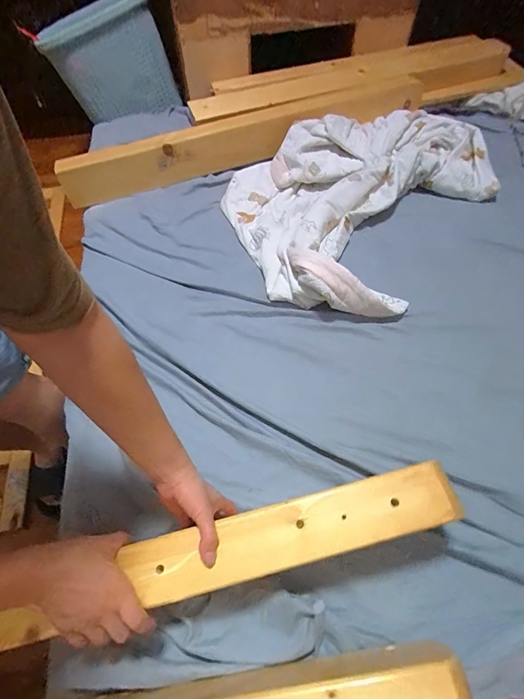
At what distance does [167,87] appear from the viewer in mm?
1195

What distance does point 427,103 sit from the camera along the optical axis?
1098 millimetres

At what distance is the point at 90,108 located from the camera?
4.034ft

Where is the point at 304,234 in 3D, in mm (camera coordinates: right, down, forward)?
(96, -259, 768)

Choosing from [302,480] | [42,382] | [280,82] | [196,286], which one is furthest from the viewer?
[280,82]

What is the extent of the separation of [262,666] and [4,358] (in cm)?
53.5

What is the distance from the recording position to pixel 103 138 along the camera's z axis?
4.162 ft

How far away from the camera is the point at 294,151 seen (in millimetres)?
878

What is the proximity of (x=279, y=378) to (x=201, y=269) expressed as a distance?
1.078 feet

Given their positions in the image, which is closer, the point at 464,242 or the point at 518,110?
the point at 464,242

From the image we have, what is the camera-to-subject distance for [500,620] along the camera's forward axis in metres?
0.443

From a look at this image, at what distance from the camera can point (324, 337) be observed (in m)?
0.683

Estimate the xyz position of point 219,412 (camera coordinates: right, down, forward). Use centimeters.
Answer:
(-7.4, 11.1, 59.9)

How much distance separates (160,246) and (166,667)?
2.513ft

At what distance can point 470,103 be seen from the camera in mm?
1159

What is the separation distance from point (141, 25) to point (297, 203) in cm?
88.1

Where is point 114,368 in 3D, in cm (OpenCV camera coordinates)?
(-14.3, 1.8, 33.0)

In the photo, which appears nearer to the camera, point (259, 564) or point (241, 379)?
point (259, 564)

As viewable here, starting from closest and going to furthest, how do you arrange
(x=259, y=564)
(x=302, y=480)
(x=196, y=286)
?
(x=259, y=564)
(x=302, y=480)
(x=196, y=286)

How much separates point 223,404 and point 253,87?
3.631 feet

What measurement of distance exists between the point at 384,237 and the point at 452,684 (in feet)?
2.765

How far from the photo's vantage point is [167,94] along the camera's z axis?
47.28 inches
